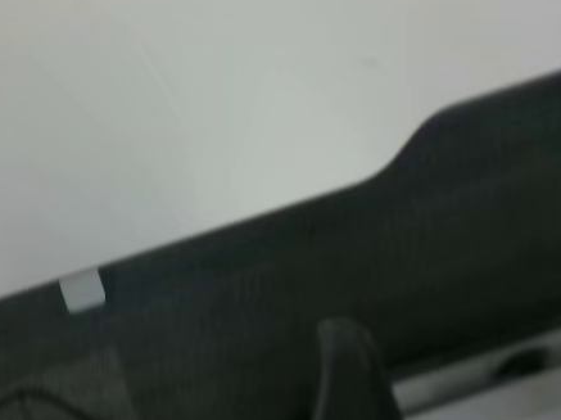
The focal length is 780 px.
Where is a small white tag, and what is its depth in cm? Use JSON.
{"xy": [82, 289], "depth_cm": 136.2}
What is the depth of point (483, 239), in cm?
136.6
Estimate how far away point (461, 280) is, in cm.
136.1
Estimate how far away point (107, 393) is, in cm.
134.1
